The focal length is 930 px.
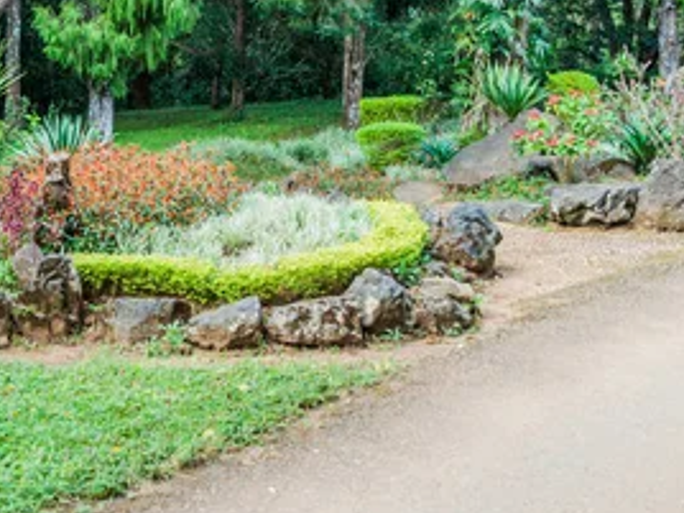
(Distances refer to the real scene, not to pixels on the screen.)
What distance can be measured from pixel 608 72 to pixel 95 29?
983 centimetres

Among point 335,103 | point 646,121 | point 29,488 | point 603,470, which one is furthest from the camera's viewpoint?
point 335,103

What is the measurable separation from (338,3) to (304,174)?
4965mm

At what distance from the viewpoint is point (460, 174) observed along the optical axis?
1085cm

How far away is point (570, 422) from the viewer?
15.2ft

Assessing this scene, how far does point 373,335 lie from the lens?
564cm

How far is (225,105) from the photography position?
21260 millimetres

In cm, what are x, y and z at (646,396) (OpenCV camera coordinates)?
(146, 67, 497)

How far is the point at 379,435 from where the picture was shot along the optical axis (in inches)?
171

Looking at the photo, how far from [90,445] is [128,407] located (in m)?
0.42

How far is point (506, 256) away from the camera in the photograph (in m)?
7.78

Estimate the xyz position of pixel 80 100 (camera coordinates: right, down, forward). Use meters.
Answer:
(-5.52, -3.28, 18.91)

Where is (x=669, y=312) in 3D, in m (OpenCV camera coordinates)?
(2.02, 0.33, 6.34)

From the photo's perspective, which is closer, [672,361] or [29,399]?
[29,399]

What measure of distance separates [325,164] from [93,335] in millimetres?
6987

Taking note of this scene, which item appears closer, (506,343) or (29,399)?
(29,399)

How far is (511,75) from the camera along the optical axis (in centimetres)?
1216

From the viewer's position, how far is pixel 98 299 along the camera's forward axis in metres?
5.77

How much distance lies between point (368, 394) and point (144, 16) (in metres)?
8.44

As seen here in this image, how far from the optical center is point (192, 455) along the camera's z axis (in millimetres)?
3956

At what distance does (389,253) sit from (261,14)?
13.6 m

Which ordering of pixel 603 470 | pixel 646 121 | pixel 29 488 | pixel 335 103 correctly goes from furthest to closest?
pixel 335 103 > pixel 646 121 > pixel 603 470 > pixel 29 488

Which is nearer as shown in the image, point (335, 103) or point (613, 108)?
point (613, 108)
